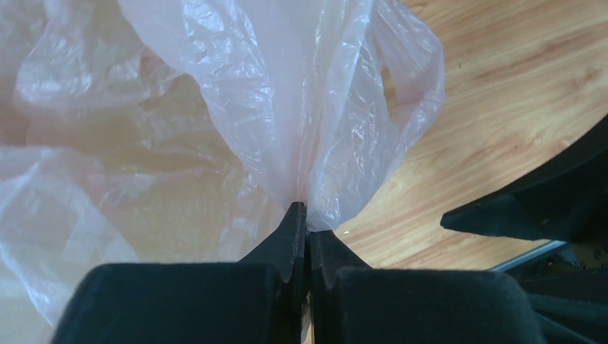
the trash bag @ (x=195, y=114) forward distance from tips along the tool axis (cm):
19
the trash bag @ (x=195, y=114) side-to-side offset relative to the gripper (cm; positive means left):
+13
